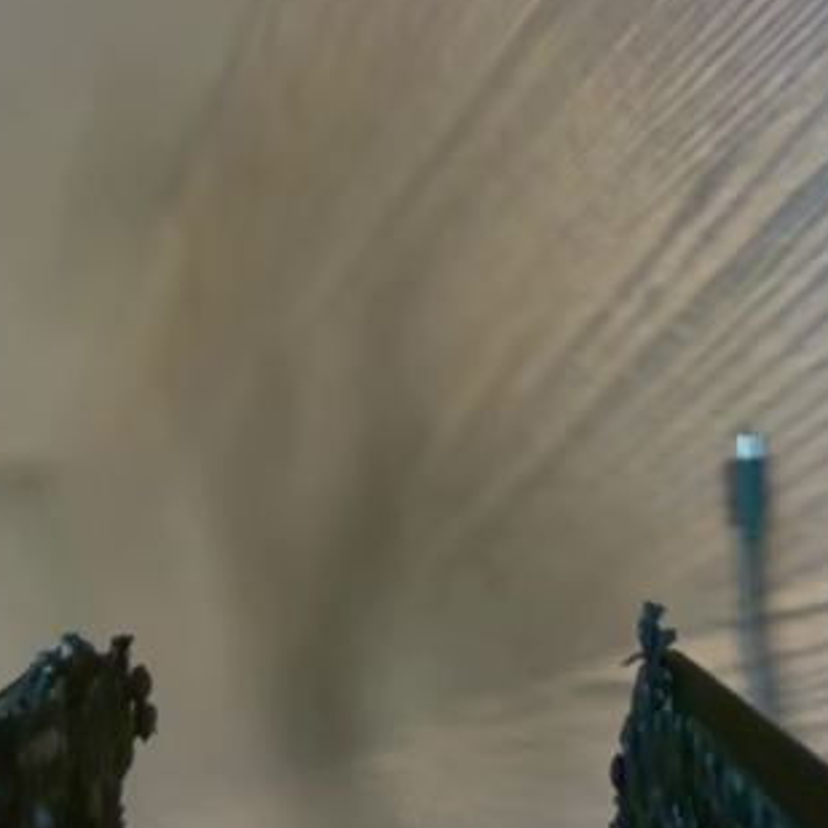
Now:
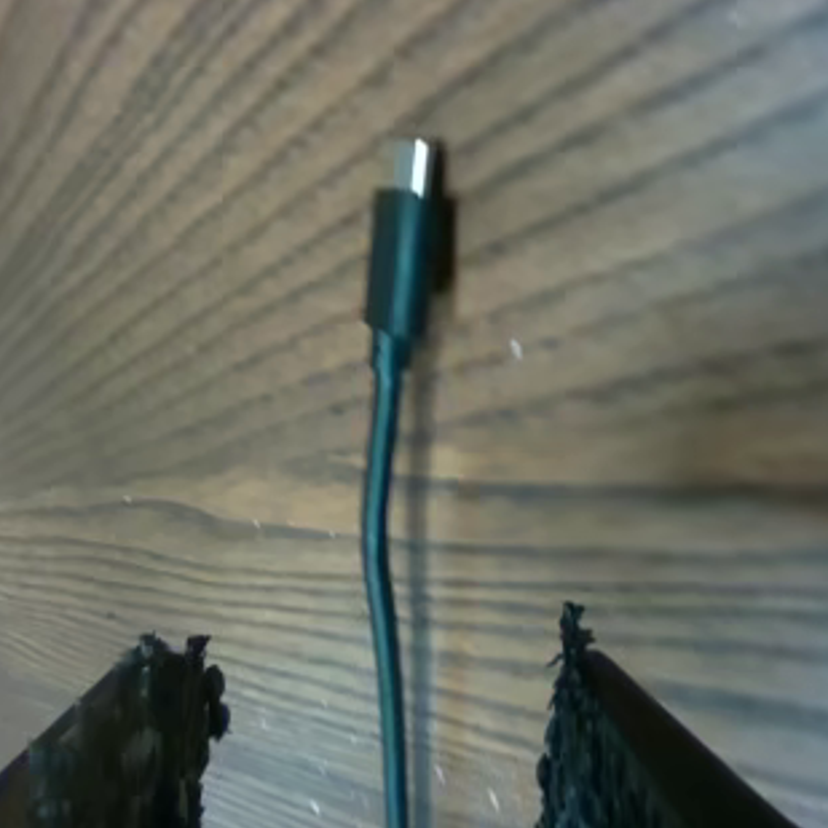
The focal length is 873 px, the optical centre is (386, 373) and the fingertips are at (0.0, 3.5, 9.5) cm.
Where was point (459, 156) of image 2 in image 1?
[770, 438]
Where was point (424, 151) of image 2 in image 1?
[752, 439]
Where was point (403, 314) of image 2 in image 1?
[752, 516]
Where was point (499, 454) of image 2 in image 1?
[813, 586]
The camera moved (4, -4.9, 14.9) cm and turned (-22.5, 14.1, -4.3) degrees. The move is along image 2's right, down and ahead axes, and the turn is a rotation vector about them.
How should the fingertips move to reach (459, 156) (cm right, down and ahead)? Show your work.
In image 1: (770, 438)
Lens distortion: small
With the camera's turn undone = (770, 438) rotated by (22.5, -14.1, 4.3) degrees = (550, 113)
Disparity in x = 550 - 459 = 91 px
Pixels from centre = 550 - 386 = 164 px
Depth = (focal length * move right - pixels from centre * move ahead) / disparity = (873 * 4 - 164 * 14.9) / 91 = (3492 - 2443.6) / 91 = 1048.4 / 91 = 11.5 cm
Right of the camera = (x - centre x) * depth / focal length = (459 - 386) * 11.5 / 873 = 1.0 cm
Down from the camera = (y - centre y) * depth / focal length = (156 - 373) * 11.5 / 873 = -2.9 cm
Offset = (right, down, depth) - fingertips = (1.0, -2.9, 11.5) - (0.0, 3.5, 9.5) = (1.0, -6.4, 2.0) cm
Between the fingers? no
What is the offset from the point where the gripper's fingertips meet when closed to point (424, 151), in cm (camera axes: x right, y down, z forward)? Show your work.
In image 1: (752, 439)
Lens distortion: small
With the camera's turn undone = (752, 439) rotated by (22.5, -14.1, 4.3) degrees = (534, 112)
Disparity in x = 534 - 424 = 110 px
Pixels from centre = 534 - 386 = 148 px
Depth = (focal length * move right - pixels from centre * move ahead) / disparity = (873 * 4 - 148 * 14.9) / 110 = (3492 - 2205.2) / 110 = 1286.8 / 110 = 11.7 cm
Right of the camera = (x - centre x) * depth / focal length = (424 - 386) * 11.7 / 873 = 0.5 cm
Down from the camera = (y - centre y) * depth / focal length = (151 - 373) * 11.7 / 873 = -3.0 cm
Offset = (right, down, depth) - fingertips = (0.5, -3.0, 11.7) - (0.0, 3.5, 9.5) = (0.5, -6.5, 2.2) cm
Between the fingers? no
